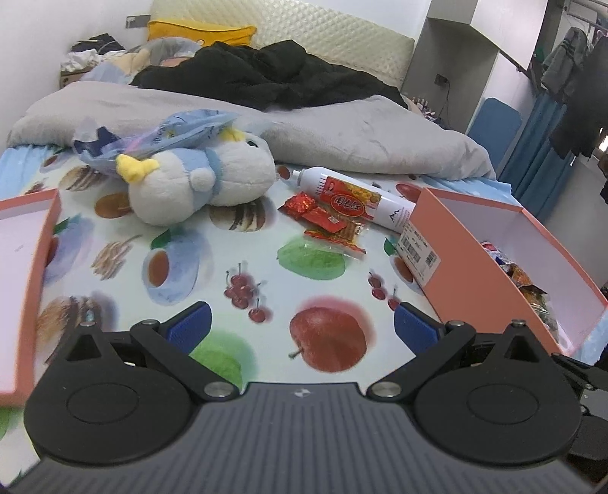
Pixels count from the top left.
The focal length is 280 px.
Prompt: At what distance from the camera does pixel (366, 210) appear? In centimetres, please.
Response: Close to 47.7 centimetres.

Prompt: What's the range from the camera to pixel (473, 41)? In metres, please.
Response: The depth is 1.474 metres.

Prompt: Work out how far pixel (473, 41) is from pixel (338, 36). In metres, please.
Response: The distance is about 1.055 metres.

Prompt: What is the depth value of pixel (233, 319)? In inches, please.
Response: Around 11.5 inches.

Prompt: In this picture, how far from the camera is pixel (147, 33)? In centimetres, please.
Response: It's 128.6 centimetres away.

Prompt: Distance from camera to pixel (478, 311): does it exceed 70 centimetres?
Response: No.

